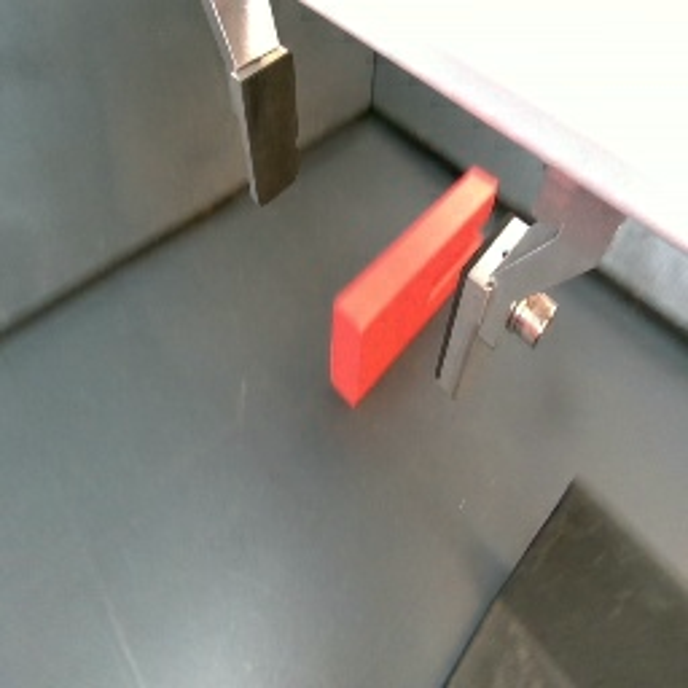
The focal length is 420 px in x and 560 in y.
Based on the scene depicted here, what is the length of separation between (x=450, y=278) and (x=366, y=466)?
85 millimetres

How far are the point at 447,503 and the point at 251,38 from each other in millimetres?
146

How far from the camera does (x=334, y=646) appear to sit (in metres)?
0.142

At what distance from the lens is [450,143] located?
269 millimetres

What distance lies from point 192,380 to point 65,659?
0.089 meters

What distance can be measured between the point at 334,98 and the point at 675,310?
217 mm

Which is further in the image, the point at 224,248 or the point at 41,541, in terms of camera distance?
the point at 224,248

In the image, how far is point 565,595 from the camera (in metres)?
0.134

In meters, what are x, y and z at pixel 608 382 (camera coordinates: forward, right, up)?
(0.199, 0.131, -0.014)

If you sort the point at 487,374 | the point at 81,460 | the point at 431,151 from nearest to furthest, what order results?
the point at 81,460 → the point at 487,374 → the point at 431,151

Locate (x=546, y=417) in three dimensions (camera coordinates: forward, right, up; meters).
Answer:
(0.189, 0.095, -0.025)

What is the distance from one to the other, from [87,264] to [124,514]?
103mm

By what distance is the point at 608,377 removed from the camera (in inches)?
7.91

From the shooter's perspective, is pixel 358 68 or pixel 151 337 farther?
pixel 358 68

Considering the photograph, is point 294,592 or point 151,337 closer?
point 294,592

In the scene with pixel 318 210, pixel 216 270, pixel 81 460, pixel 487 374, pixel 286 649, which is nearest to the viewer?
pixel 286 649

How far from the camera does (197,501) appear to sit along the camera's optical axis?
0.540ft

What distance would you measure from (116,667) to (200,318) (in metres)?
0.116

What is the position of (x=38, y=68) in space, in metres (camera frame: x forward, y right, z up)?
(0.196, -0.140, 0.097)

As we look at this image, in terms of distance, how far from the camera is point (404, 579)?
15.3 cm

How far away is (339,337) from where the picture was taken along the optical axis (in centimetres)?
17.0

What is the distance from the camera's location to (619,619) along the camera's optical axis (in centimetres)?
12.6

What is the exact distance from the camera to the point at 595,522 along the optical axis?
0.425 ft
